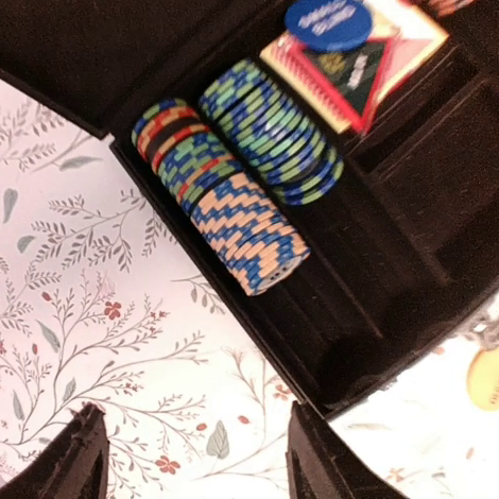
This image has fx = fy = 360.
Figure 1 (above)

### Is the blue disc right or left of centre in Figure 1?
right

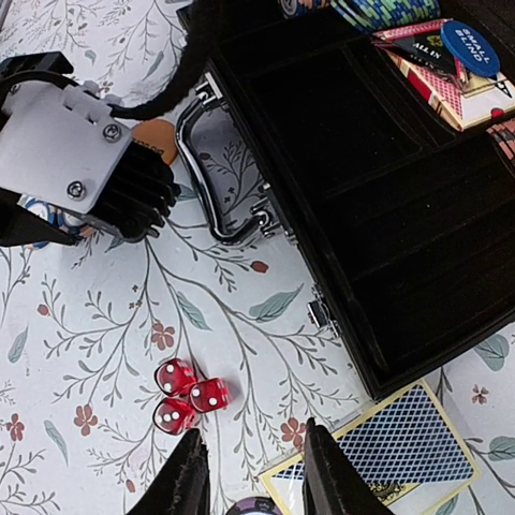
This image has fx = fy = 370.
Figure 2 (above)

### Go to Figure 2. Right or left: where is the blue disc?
right

